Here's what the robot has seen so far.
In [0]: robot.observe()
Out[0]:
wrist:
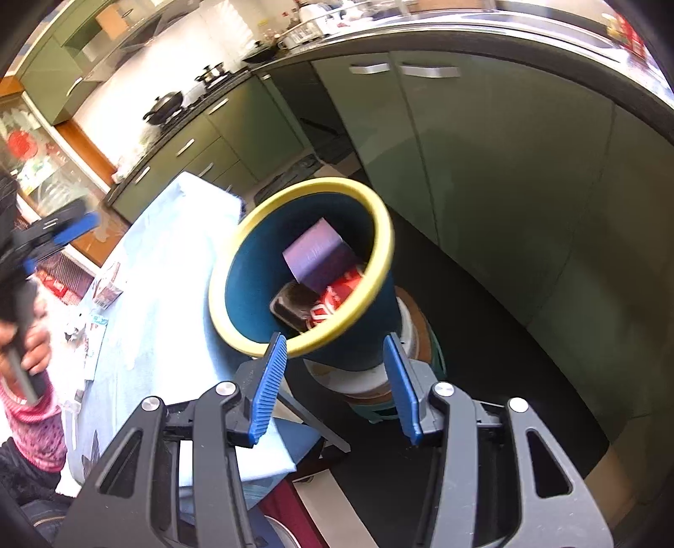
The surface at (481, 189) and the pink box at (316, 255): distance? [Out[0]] 36.6 cm.
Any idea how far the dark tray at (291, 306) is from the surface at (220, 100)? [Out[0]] 150.3 cm.
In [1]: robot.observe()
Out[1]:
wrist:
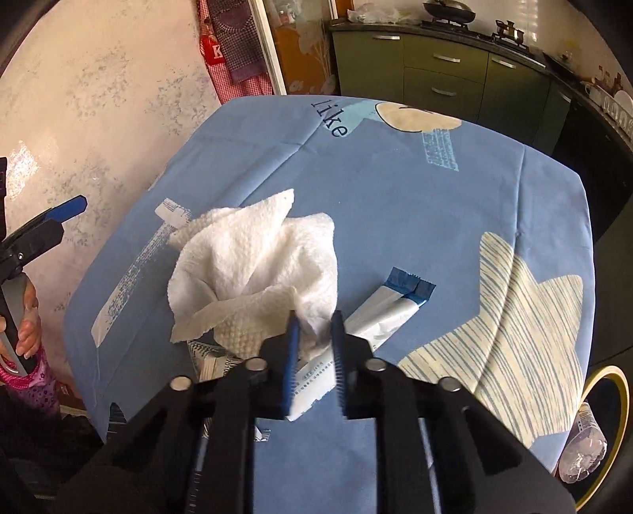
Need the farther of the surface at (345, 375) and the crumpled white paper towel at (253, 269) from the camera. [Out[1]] The crumpled white paper towel at (253, 269).
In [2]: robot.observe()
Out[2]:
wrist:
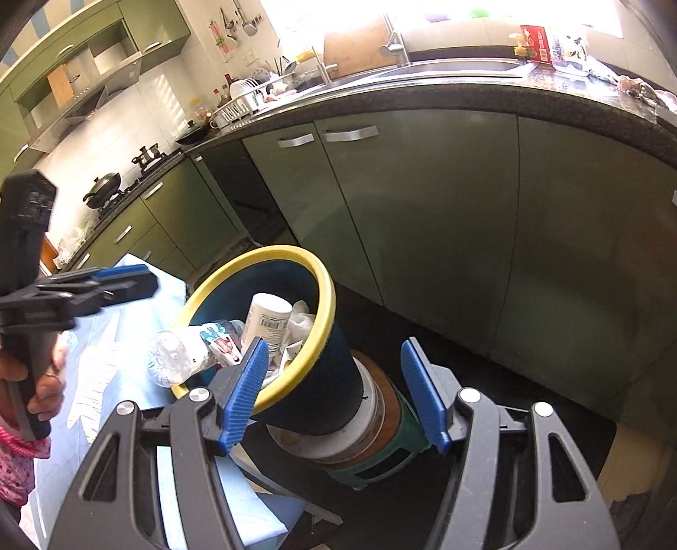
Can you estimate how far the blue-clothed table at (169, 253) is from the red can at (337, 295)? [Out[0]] 25.6 cm.
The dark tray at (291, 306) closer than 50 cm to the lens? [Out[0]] Yes.
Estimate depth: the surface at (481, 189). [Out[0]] 43.5 cm.
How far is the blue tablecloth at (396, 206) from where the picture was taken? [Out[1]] 21.0 cm.
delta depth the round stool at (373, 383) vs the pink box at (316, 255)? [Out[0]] 8.6 cm.
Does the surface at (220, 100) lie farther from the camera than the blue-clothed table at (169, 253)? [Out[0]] Yes.
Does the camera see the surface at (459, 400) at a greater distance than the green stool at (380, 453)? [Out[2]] No.
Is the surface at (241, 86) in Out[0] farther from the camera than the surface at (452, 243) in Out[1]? Yes.
